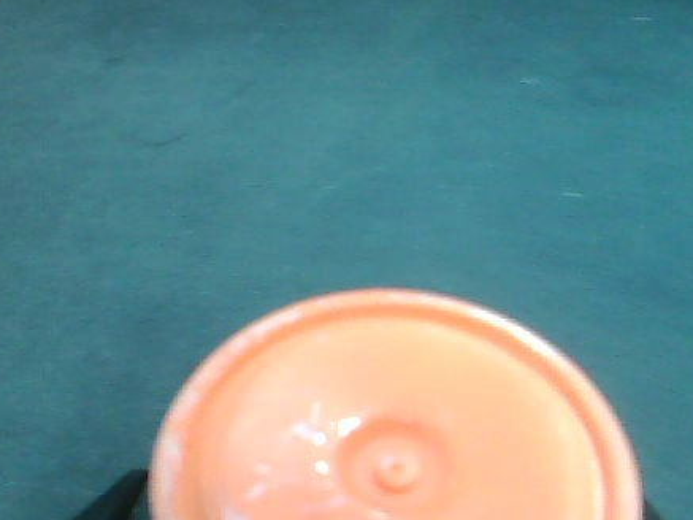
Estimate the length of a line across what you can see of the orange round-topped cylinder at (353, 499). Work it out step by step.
Physical span ~ 5.0 cm
Edge pixels: (151, 499), (639, 499)
Span in pixels = 639 - 151 = 488 px
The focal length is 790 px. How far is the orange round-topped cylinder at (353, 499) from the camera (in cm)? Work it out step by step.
Distance = focal length * physical span / span in pixels = 790 * 5.0 / 488 = 8.1 cm
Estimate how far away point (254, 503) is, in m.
0.08
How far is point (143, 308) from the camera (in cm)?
41.4
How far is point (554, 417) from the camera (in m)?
0.09
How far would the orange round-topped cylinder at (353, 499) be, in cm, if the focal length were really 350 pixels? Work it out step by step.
Distance = focal length * physical span / span in pixels = 350 * 5.0 / 488 = 3.6 cm
